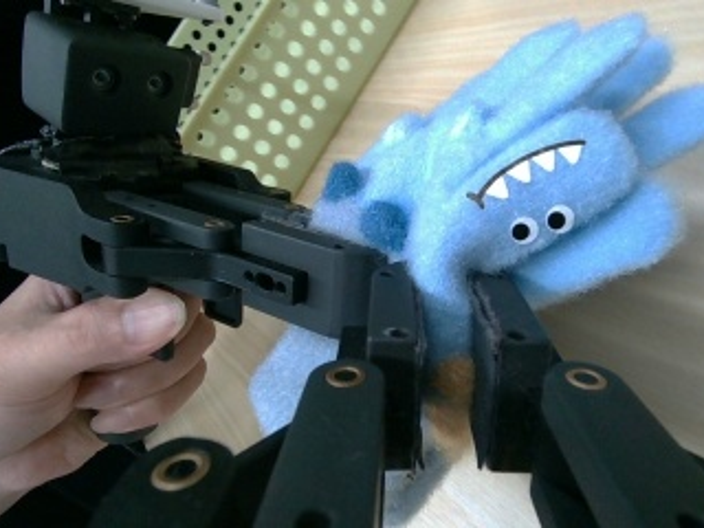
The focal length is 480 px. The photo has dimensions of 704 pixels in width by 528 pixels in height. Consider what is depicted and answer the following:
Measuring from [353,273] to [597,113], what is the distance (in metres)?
0.06

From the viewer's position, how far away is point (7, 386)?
0.15 metres

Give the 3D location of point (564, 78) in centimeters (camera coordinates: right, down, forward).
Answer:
(3.8, -3.3, 8.2)

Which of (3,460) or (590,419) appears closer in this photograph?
(590,419)

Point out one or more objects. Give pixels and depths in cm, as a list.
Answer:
- glove (584, 199): 7.9 cm

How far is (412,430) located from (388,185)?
0.05 meters

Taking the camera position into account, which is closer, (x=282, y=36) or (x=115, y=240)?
(x=115, y=240)

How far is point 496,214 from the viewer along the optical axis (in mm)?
86

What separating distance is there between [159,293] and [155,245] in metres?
0.02

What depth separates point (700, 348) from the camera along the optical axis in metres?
0.12

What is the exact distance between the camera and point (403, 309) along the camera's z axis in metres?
0.08

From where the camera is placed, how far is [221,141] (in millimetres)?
282

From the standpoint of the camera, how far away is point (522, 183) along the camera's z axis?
0.08 meters

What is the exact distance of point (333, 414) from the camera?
5.8 cm

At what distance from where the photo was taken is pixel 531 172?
8.1 centimetres

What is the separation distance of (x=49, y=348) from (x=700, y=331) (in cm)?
18.7

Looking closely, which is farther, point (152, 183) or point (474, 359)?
point (152, 183)

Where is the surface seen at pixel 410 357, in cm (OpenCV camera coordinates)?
(0.9, 1.4, 7.0)
